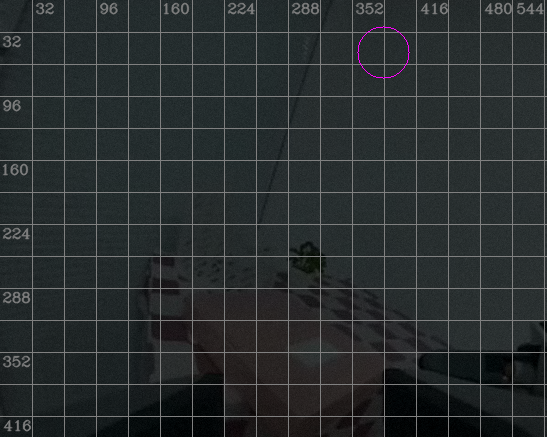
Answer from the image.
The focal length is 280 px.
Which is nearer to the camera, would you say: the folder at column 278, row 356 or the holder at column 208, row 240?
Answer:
The folder.
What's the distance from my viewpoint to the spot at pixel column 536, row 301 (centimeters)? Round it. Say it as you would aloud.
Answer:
Seventy-nine centimetres.
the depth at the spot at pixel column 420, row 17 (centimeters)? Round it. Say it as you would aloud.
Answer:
One hundred fourteen centimetres.
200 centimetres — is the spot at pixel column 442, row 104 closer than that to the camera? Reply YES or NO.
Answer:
YES.
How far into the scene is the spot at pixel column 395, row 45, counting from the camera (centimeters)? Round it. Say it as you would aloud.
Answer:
One hundred eighteen centimetres.
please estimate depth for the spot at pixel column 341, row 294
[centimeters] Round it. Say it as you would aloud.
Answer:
Ninety-four centimetres.
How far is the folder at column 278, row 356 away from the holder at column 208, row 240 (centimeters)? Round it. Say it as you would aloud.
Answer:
Thirty-eight centimetres.
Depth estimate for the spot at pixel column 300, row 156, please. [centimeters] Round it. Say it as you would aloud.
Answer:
One hundred thirty centimetres.
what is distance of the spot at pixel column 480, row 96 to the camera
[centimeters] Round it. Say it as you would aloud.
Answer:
Ninety-nine centimetres.
